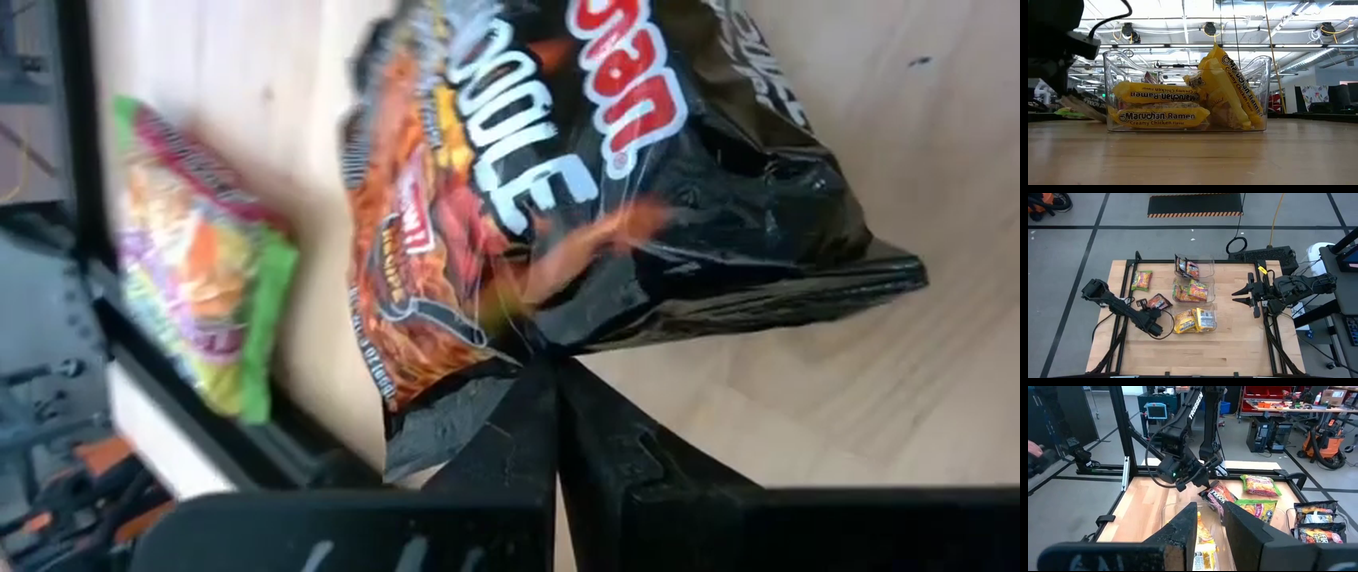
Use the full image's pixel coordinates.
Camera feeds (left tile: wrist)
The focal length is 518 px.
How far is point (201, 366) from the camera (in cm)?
24.3
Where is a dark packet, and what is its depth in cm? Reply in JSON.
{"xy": [620, 190], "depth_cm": 8.5}
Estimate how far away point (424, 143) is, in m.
0.11
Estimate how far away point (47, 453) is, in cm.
286.3
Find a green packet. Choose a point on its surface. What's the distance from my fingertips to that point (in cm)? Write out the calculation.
Where the fingertips would meet: at (561, 381), depth ≈ 11.0 cm
Green packet: at (201, 302), depth ≈ 22.8 cm
Ahead = object depth − fingertip depth = 22.8 − 11.0 = 11.8 cm
Right of the fingertips ≈ -15.0 cm
Down from the fingertips ≈ -1.4 cm
Straight-line distance = √(ahead² + right² + down²) = √(11.8² + (-15.0)² + (-1.4)²) = 19.1 cm
